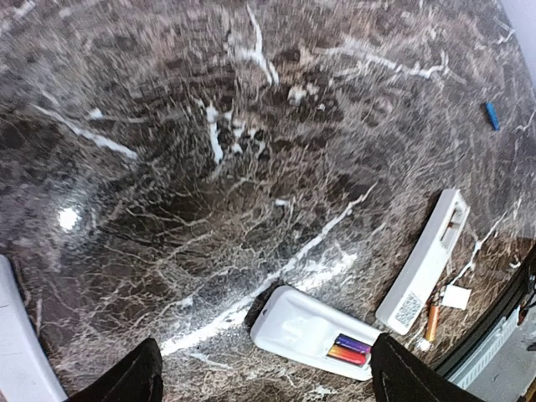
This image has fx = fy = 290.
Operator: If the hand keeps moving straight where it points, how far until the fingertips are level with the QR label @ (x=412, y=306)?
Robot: Approximately 0.102 meters.
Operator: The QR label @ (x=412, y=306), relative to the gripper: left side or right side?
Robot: Right.
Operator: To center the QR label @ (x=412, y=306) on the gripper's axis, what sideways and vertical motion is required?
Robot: Right by 0.132 meters, down by 0.087 meters.
